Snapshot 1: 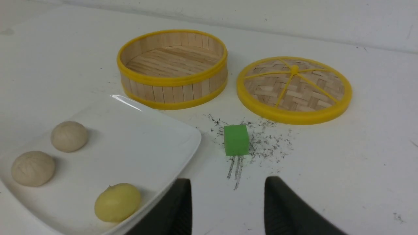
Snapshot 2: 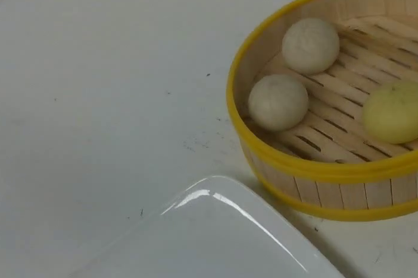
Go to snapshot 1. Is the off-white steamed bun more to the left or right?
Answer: left
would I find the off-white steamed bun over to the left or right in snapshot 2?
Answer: right
